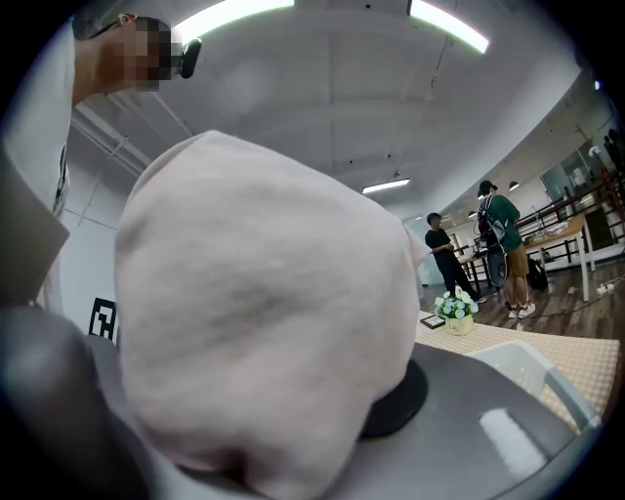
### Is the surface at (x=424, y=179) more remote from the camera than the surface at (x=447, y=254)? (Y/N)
Y

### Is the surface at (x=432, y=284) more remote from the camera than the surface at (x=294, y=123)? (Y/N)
Y

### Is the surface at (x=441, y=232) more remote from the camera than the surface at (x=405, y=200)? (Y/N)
N

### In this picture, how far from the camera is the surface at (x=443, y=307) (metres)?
roughly 0.48 m

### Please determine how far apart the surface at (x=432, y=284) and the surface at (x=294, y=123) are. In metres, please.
roughly 5.34 m

